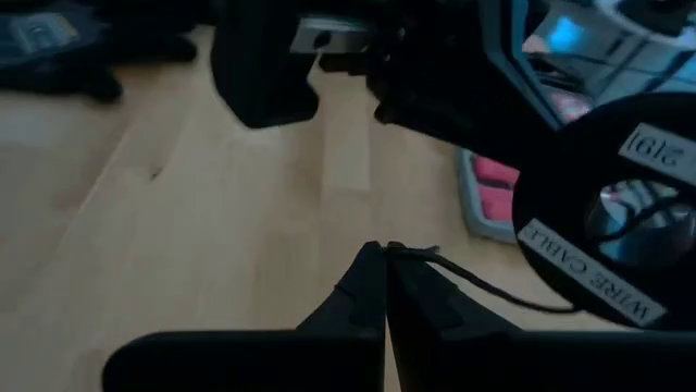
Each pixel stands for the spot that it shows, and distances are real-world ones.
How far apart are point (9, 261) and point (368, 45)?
0.259m

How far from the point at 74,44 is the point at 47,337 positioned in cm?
26.6

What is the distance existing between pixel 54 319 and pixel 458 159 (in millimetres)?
339

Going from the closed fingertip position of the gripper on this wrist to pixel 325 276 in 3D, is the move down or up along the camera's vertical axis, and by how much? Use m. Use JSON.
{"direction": "down", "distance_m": 0.039}

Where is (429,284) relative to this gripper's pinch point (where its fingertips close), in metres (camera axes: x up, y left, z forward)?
(0.000, -0.006, -0.033)

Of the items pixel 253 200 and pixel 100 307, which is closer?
pixel 100 307

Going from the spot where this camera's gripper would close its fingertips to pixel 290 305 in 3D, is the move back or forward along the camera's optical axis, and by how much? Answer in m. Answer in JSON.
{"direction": "forward", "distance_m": 0.132}

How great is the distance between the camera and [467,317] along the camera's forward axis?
6.2 centimetres

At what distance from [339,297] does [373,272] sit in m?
0.015

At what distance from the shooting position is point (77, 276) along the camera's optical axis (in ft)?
0.735

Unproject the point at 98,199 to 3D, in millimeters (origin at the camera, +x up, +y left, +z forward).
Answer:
(-2, 187, 259)

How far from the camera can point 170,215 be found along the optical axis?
0.264 m

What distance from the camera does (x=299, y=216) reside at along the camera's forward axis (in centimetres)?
28.8

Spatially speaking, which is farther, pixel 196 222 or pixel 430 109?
pixel 196 222

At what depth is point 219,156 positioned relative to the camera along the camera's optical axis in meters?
0.309

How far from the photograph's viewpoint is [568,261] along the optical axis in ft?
0.355

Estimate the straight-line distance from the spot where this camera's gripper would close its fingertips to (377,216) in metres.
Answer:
0.195

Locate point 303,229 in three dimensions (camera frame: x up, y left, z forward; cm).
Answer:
(-2.5, 3.7, 28.1)

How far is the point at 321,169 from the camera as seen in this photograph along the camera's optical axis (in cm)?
32.4

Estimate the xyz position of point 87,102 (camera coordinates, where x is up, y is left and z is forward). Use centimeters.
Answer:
(8.5, 23.7, 31.6)

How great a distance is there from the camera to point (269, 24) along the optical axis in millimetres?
85

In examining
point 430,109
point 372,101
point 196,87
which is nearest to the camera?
point 430,109

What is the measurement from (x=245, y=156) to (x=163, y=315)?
0.148 metres

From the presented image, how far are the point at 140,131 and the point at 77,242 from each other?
0.372 ft

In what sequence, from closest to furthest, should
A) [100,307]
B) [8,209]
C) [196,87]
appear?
[100,307] < [8,209] < [196,87]

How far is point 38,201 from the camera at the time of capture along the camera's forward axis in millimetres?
249

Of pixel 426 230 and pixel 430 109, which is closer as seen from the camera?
pixel 430 109
